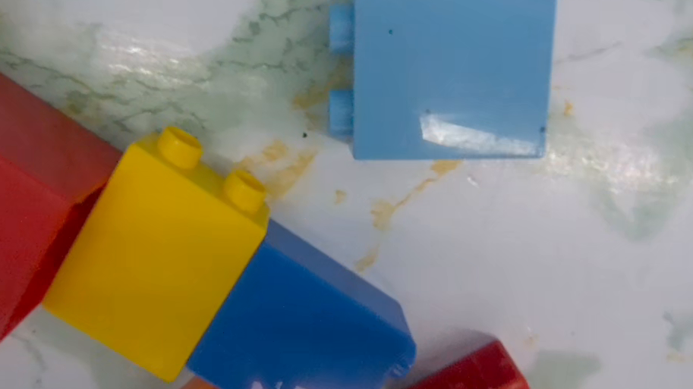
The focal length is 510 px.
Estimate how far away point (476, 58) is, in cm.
9.6
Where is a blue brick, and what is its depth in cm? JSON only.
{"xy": [302, 347], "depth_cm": 10.9}
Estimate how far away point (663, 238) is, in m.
0.121
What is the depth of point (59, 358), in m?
0.124
